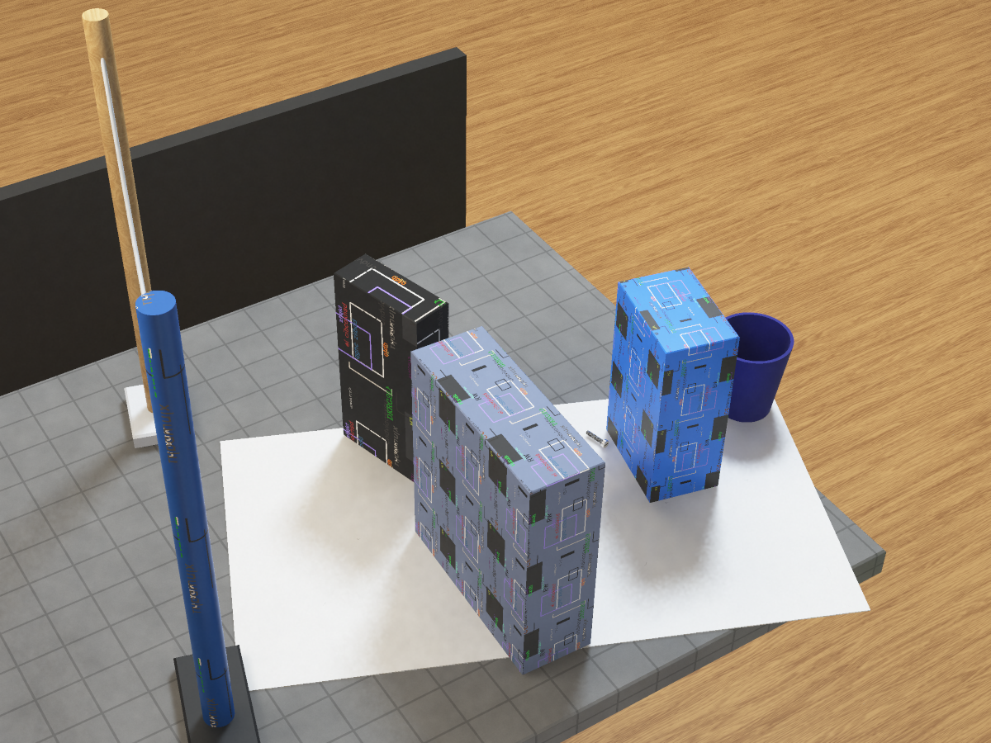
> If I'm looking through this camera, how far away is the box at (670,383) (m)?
1.31 m
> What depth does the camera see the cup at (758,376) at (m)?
1.43 m
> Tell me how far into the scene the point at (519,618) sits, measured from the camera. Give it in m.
1.22 m
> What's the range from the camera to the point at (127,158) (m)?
1.28 m
